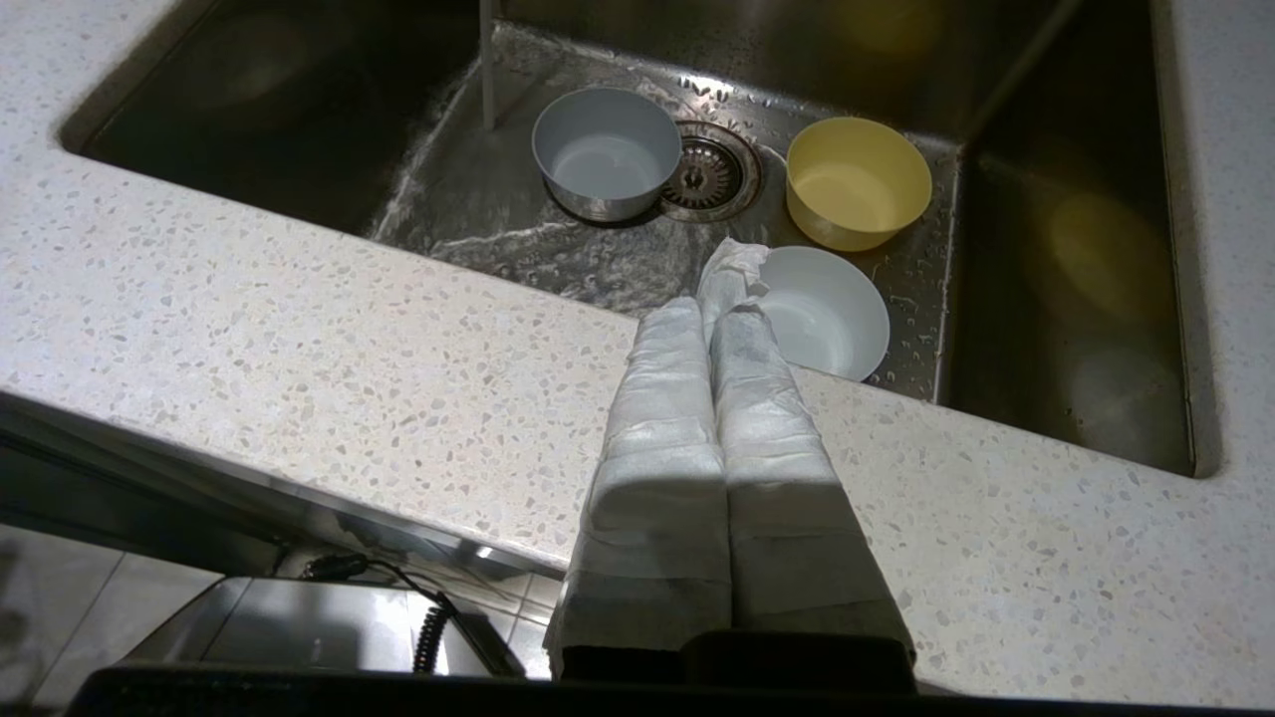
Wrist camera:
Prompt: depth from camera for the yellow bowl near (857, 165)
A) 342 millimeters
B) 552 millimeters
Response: B

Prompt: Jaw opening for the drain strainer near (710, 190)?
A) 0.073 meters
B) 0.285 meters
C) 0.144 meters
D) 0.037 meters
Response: A

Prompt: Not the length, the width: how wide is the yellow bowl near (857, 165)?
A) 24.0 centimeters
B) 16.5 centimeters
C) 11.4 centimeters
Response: C

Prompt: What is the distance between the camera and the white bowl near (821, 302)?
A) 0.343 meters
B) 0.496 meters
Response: B

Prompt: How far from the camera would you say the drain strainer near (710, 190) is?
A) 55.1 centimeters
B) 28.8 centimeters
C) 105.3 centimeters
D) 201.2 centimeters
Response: A

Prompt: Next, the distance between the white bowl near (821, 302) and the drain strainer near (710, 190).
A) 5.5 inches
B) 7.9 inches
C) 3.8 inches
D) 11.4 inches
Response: A

